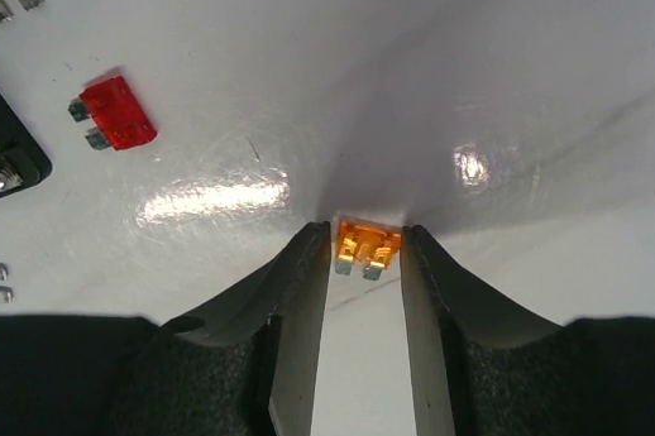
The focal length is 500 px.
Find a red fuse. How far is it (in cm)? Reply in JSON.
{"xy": [108, 101], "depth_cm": 12.9}
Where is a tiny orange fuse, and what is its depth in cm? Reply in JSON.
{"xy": [366, 244], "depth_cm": 15.0}
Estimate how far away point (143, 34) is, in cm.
12.4
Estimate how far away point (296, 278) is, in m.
0.097
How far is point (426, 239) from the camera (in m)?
0.127
